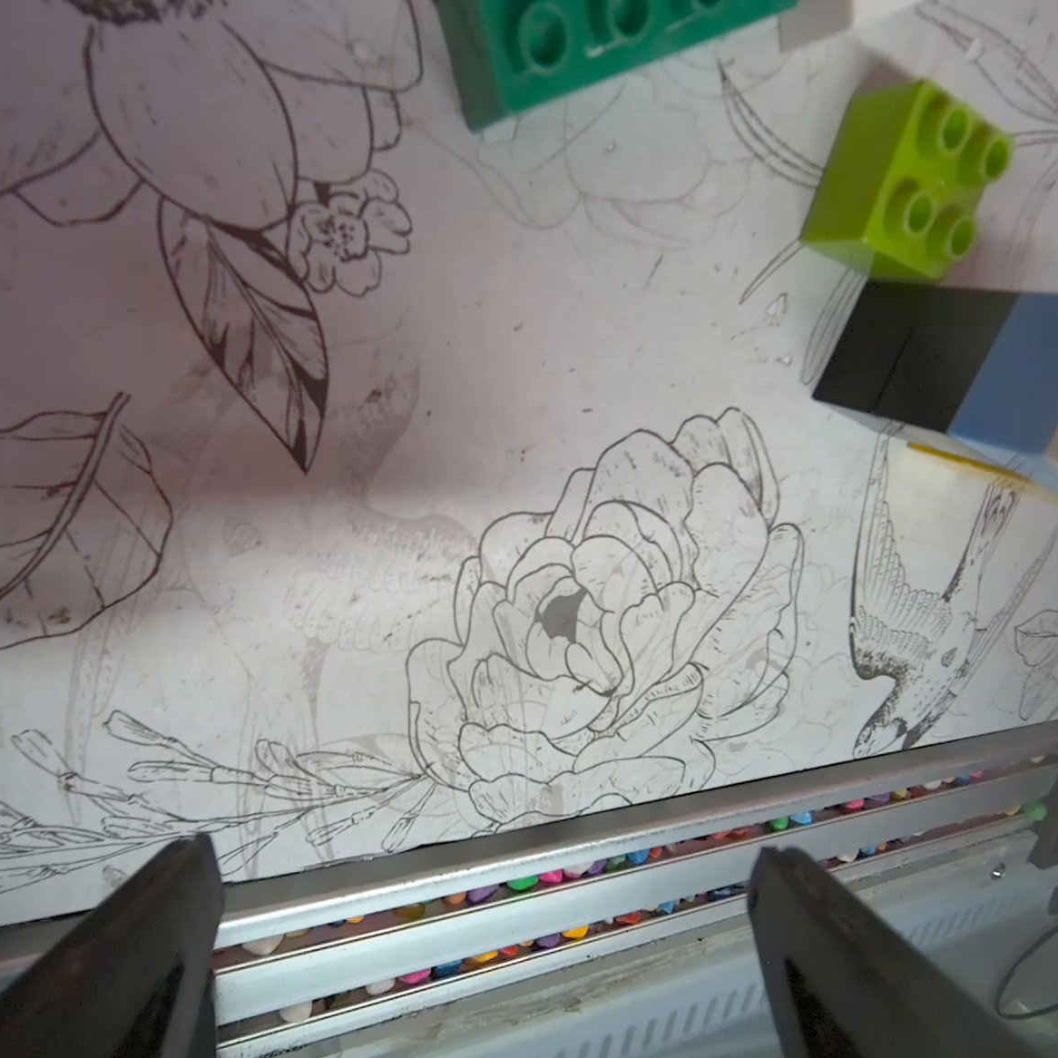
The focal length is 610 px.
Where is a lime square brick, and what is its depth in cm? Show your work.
Location: (915, 161)
Edge pixels: (832, 149), (976, 210)
Size in the image = sqrt((976 - 832)^2 + (210 - 149)^2) = 156 px
Actual size: about 3.7 cm
Depth = focal length * actual size / size in the image = 610 * 3.7 / 156 = 14.5 cm
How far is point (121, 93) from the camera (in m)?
0.101
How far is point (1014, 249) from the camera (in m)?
0.183
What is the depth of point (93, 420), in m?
0.116
